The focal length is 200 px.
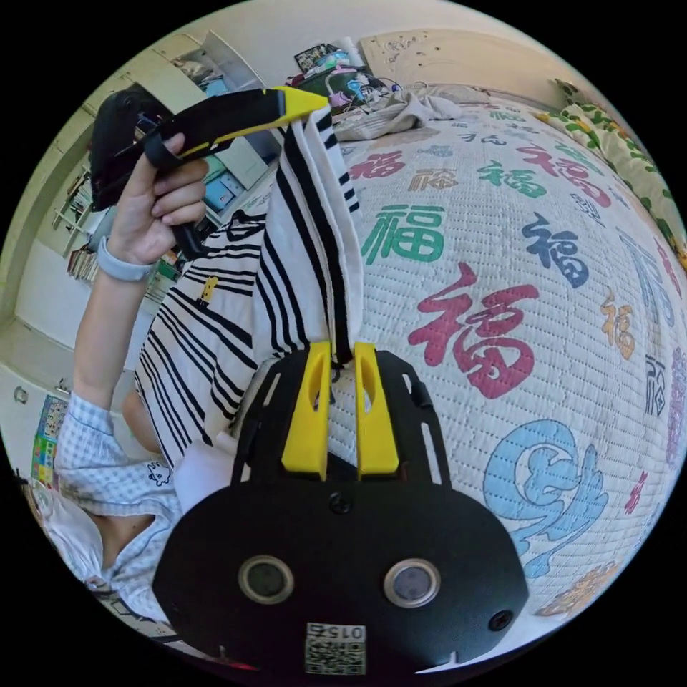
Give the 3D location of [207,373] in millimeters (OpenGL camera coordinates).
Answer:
(-200, -41, -261)

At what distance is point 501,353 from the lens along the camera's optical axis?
121 mm

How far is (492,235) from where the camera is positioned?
14.4 centimetres

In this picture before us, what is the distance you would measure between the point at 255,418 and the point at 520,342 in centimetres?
17.6

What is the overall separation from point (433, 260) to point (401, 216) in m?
0.075

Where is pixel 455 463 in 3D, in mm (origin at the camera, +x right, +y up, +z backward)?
(76, -78, -109)

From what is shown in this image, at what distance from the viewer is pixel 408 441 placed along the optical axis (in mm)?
64

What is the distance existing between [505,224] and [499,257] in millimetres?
49

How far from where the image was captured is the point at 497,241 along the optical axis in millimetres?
141

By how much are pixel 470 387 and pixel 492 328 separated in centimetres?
4.9

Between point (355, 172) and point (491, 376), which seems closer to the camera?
point (491, 376)

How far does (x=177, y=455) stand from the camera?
0.766ft

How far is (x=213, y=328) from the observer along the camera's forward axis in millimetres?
283

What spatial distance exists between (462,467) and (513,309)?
0.408 ft

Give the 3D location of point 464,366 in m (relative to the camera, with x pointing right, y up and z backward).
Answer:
(0.089, -0.015, -0.130)

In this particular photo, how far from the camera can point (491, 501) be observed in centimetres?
8.6

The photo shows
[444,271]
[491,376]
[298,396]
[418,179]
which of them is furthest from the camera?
[418,179]

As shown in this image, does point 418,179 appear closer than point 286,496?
No

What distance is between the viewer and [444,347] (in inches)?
5.56

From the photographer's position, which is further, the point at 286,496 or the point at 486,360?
the point at 486,360

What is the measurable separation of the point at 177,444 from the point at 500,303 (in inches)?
18.00

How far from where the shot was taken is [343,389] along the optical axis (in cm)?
16.1

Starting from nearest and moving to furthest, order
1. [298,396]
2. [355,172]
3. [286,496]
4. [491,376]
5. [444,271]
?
1. [286,496]
2. [298,396]
3. [491,376]
4. [444,271]
5. [355,172]
